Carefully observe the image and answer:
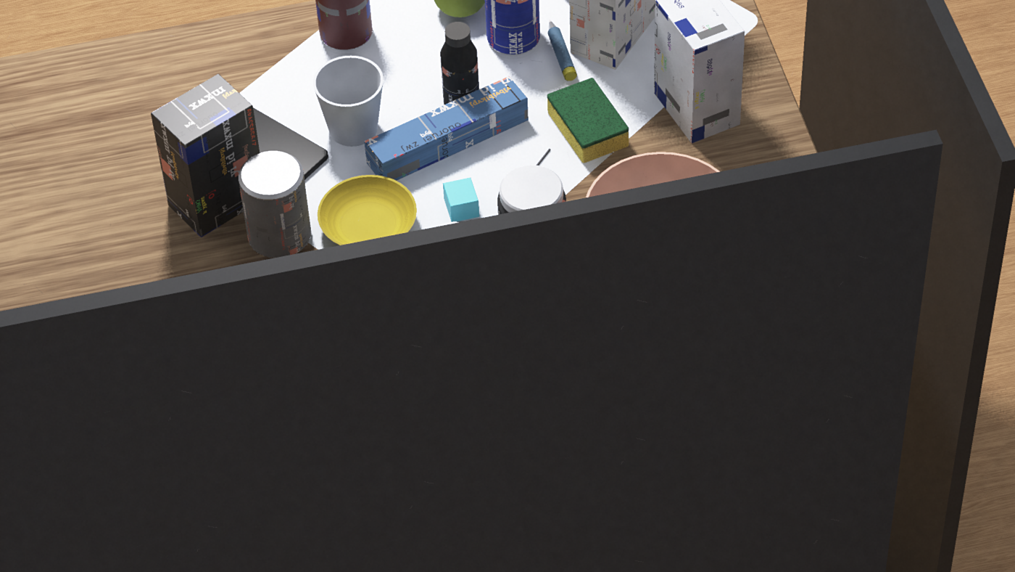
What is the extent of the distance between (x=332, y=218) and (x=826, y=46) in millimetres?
787

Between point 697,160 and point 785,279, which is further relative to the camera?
point 697,160

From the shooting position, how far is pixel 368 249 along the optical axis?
2688mm

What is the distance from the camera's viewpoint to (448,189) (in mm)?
3171

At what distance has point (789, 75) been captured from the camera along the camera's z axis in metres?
4.50

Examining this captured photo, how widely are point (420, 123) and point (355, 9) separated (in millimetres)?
187

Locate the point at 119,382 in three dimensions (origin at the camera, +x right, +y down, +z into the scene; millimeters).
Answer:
(-390, 97, 2742)

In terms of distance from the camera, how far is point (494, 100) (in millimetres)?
3245

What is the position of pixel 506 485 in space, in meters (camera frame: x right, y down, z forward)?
(-0.001, 0.222, 3.029)

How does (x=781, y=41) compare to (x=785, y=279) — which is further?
(x=781, y=41)

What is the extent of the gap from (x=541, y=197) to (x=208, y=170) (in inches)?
15.09

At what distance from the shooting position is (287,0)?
15.257 feet

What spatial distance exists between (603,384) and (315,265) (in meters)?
0.41

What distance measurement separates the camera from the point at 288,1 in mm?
4649

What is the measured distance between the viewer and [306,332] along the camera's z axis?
275.0 centimetres

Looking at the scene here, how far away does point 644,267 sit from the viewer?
279.5 cm
